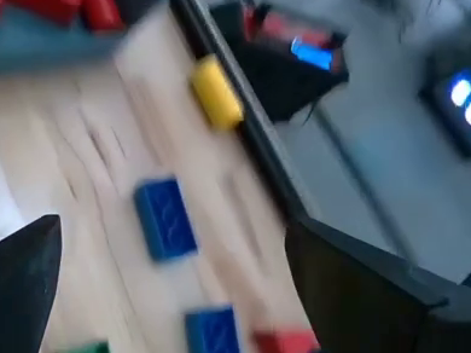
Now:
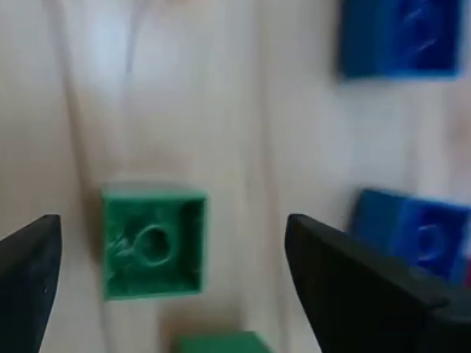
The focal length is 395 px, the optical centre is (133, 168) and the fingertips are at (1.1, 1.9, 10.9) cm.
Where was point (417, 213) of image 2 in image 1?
[208, 318]
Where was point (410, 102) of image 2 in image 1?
[193, 263]
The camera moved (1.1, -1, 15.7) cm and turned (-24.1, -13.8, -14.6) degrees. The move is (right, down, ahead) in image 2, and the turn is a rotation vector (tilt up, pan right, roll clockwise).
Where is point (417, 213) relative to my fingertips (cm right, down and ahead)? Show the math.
Match in image 1: (208, 318)
Lens distortion: small
Corrected for the turn = (208, 318) rotated by (24.1, 13.8, 14.6) degrees = (283, 176)
Shift in x = 283 - 417 = -134 px
Pixels from centre = 283 - 133 = 150 px
Depth = (focal length · move right - pixels from centre · move ahead) / shift = (395 · 1.1 - 150 · 15.7) / (-134) = (434.5 - 2355) / (-134) = -1920.5 / (-134) = 14.3 cm
Right of the camera = (x - centre x) · depth / focal length = (417 - 133) · 14.3 / 395 = 10.3 cm
Down from the camera = (y - centre y) · depth / focal length = (213 - 168) · 14.3 / 395 = 1.6 cm
Offset = (right, down, depth) - fingertips = (10.3, 1.6, 14.3) - (1.1, 1.9, 10.9) = (9.2, -0.3, 3.4) cm
Between the fingers? no
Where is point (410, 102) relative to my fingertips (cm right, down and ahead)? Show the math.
Match in image 1: (193, 263)
Lens distortion: small
Corrected for the turn = (193, 263) rotated by (24.1, 13.8, 14.6) degrees = (288, 121)
Shift in x = 288 - 410 = -122 px
Pixels from centre = 288 - 133 = 155 px
Depth = (focal length · move right - pixels from centre · move ahead) / shift = (395 · 1.1 - 155 · 15.7) / (-122) = (434.5 - 2433.5) / (-122) = -1999 / (-122) = 16.4 cm
Right of the camera = (x - centre x) · depth / focal length = (410 - 133) · 16.4 / 395 = 11.5 cm
Down from the camera = (y - centre y) · depth / focal length = (102 - 168) · 16.4 / 395 = -2.7 cm
Offset = (right, down, depth) - fingertips = (11.5, -2.7, 16.4) - (1.1, 1.9, 10.9) = (10.4, -4.6, 5.5) cm
Between the fingers? no
